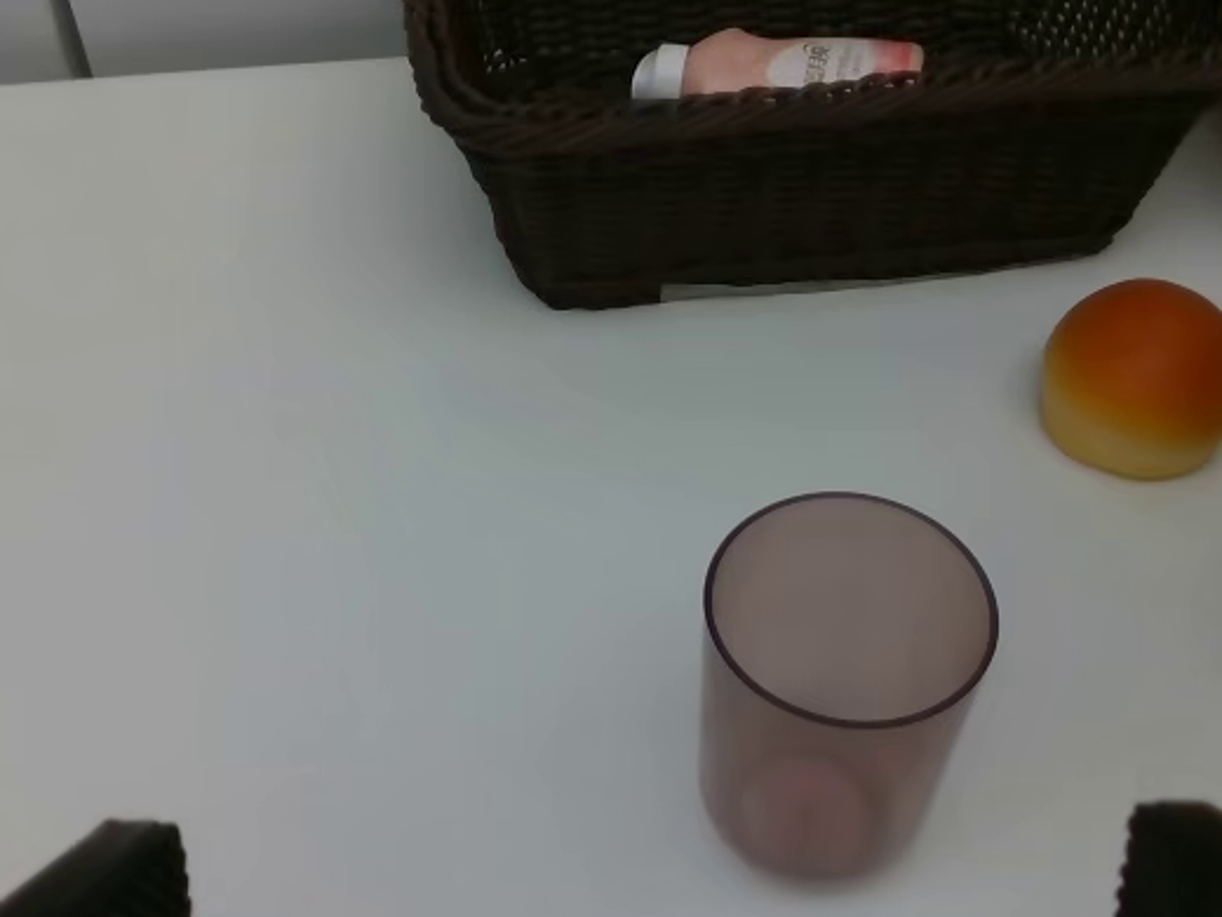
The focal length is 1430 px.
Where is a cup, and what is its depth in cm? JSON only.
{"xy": [849, 678], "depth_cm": 39.4}
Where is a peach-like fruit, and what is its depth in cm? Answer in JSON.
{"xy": [1140, 377], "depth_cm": 45.8}
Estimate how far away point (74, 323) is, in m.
0.534
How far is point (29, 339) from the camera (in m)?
0.528
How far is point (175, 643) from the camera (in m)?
0.442
